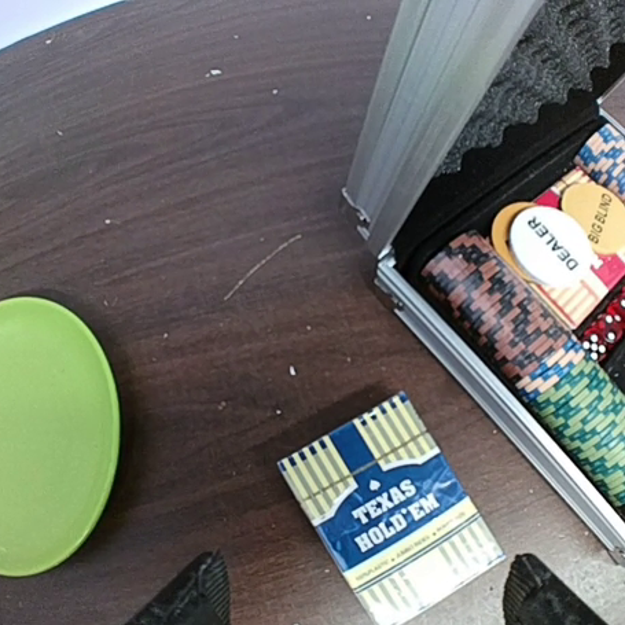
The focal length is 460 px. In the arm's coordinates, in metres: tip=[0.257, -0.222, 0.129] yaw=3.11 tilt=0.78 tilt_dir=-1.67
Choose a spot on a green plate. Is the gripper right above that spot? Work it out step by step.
Green plate: pixel (18, 421)
Spot straight below the gripper: (352, 546)
Offset right in the image ≈ -0.186 m
Offset up in the image ≈ 0.047 m
Image right, in the arm's axes = (cos(yaw), sin(yaw)) = (cos(3.11), sin(3.11)) = (-1.000, 0.032)
Image up, in the arm's axes = (-sin(yaw), cos(yaw)) = (-0.032, -1.000)
Move = offset right · image right + offset up · image up = -0.186 · (-1.000, 0.032) + 0.047 · (-0.032, -1.000) = (0.184, -0.053) m
New position = tip + move = (0.257, -0.222) + (0.184, -0.053) = (0.441, -0.275) m
Distance to move = √(0.184² + (-0.053)²) = 0.191 m
Lined up (within 0.02 m)? 0.191 ≥ 0.02, so no
